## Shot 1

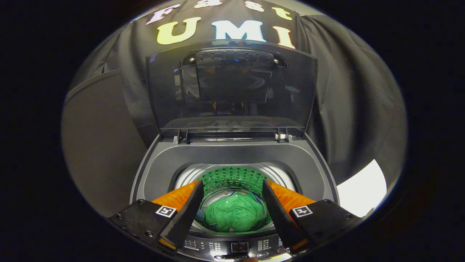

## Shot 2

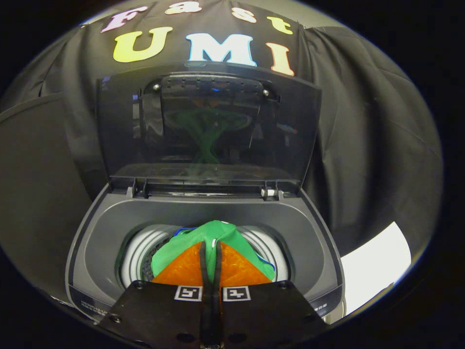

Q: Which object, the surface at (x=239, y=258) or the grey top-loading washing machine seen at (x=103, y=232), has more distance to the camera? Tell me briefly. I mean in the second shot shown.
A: Farther: the grey top-loading washing machine seen at (x=103, y=232)
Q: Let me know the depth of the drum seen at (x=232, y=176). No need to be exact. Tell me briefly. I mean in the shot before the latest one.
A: Estimated at 9 inches.
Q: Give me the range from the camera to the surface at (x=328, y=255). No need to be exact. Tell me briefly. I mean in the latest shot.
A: 6 inches from the camera.
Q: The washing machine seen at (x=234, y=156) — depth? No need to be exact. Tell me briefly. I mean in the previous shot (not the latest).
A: 10 inches from the camera.
